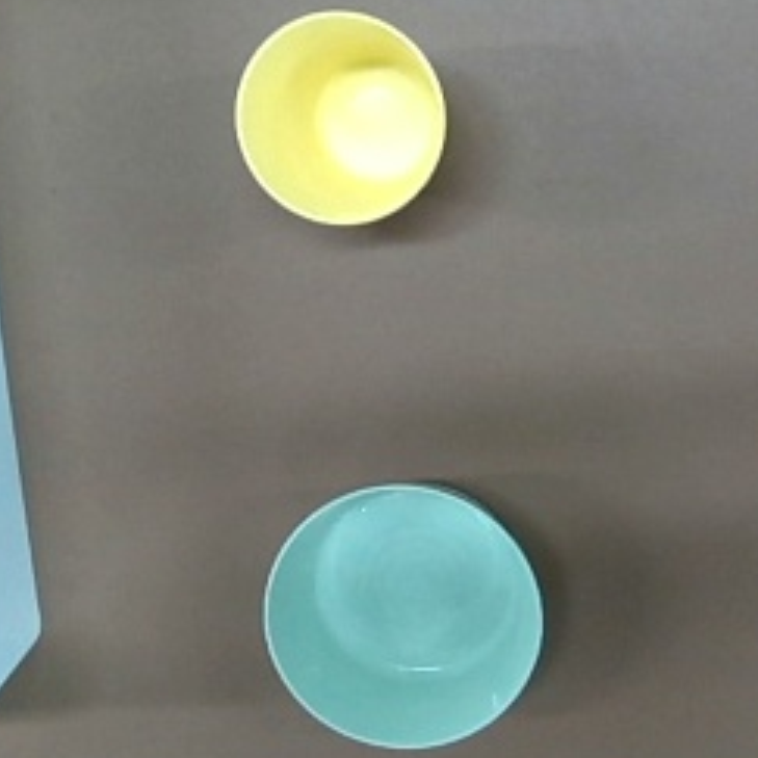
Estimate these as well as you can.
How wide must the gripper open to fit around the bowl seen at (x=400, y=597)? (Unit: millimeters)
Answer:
From the image, the width of the bowl seen at (x=400, y=597) is estimated at 124 mm.
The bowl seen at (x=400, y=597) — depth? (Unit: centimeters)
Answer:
The z-distance from the camera to the bowl seen at (x=400, y=597) is 57.1 cm.
